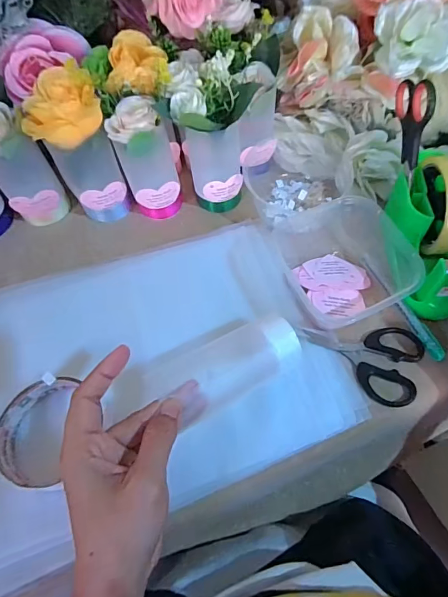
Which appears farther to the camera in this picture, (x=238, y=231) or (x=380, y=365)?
(x=238, y=231)

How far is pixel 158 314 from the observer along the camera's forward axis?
1.360ft

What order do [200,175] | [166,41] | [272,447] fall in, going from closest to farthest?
[272,447], [166,41], [200,175]

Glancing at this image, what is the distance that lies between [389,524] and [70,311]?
384 millimetres

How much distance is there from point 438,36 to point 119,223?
1.249ft

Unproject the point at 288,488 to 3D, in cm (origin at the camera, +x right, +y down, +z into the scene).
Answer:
(7.0, 19.1, 42.9)

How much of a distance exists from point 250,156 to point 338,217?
0.117 meters

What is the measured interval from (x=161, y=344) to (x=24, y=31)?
296 mm

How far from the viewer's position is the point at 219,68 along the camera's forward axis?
1.160ft

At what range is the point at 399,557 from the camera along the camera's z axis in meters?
0.373

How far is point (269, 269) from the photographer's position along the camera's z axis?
425 millimetres

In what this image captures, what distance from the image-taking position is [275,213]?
1.512ft

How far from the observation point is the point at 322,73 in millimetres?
440

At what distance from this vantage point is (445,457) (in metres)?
0.728

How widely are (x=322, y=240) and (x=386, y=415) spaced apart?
0.190 meters

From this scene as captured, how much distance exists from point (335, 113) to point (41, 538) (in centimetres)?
49.3

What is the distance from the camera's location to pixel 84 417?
0.940ft

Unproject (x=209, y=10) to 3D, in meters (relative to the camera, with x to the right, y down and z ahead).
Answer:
(-0.009, -0.265, 0.374)

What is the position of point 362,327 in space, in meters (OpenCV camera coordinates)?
(0.137, 0.026, 0.391)

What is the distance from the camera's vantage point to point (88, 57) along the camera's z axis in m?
0.391

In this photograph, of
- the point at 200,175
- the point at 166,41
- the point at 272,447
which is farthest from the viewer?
the point at 200,175

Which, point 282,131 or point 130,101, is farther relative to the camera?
point 282,131

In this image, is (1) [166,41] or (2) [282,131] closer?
(1) [166,41]
